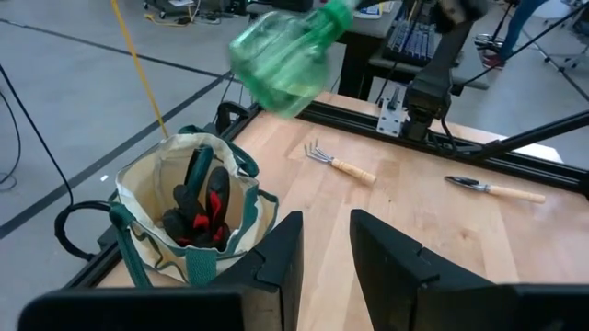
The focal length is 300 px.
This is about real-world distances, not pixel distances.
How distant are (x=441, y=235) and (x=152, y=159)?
1.456 feet

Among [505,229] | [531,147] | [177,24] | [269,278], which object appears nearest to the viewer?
[269,278]

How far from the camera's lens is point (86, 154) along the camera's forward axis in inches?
69.58

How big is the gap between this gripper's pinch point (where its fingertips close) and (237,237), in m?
0.185

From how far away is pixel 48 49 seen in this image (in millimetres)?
2872

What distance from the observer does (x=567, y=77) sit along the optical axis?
12.311 ft

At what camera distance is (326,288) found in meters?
0.395

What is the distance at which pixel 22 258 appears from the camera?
4.063ft

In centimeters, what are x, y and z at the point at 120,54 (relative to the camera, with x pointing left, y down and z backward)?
(176.2, -113.6, -294.1)

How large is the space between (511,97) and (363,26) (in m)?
3.058

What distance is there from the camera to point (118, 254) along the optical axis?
38.7 cm

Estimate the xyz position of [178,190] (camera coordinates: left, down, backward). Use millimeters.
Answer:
(115, 21, -287)

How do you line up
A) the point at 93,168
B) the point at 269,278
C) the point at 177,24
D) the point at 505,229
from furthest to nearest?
the point at 177,24 → the point at 93,168 → the point at 505,229 → the point at 269,278

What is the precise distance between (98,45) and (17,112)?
138.9cm

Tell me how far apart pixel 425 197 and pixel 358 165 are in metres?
0.141

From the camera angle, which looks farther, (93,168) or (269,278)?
(93,168)

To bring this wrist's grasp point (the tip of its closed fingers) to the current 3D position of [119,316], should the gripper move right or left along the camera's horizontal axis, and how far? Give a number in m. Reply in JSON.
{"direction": "left", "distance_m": 0.032}

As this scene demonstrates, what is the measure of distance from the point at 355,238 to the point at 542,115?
3676 mm

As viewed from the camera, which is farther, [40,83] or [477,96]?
[477,96]

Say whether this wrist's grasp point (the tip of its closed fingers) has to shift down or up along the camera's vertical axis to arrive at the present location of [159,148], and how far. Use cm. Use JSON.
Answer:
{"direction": "up", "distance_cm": 4.3}

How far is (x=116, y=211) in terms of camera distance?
276mm

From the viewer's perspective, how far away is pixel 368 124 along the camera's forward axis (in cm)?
71.2

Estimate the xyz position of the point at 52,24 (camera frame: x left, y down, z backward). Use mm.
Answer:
(2801, -1658, -3386)

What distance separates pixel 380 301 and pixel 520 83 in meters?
4.405

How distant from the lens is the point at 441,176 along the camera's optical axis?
0.605m

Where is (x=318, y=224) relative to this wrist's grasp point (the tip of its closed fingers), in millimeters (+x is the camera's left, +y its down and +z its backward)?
(-25, 71, -368)

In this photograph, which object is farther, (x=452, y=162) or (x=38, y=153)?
(x=38, y=153)
